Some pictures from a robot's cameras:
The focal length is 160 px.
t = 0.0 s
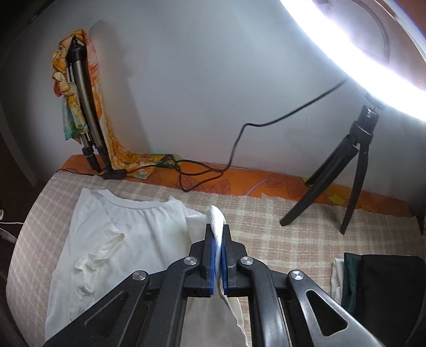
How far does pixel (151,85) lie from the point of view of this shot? ~23 centimeters
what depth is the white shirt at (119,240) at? ~22 centimeters
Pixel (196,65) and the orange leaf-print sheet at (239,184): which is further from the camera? the orange leaf-print sheet at (239,184)
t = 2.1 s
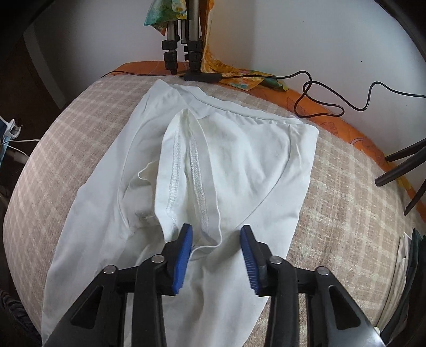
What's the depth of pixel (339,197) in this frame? ~16 centimeters
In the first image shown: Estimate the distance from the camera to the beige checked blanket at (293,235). ~23 centimeters
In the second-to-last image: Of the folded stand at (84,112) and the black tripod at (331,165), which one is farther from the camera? the folded stand
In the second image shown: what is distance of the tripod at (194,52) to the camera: ~22 centimeters
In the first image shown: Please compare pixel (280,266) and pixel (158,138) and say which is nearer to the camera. pixel (280,266)
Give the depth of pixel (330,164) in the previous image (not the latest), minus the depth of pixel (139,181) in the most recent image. 3 centimeters
